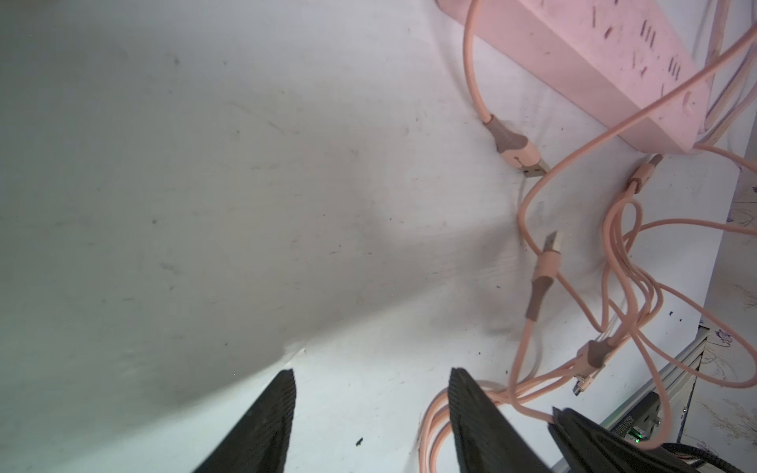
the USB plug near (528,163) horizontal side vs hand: right
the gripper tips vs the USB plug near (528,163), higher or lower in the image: lower
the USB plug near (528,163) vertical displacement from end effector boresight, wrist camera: 6 centimetres up
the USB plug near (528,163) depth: 14 centimetres
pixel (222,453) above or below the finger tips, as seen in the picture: below
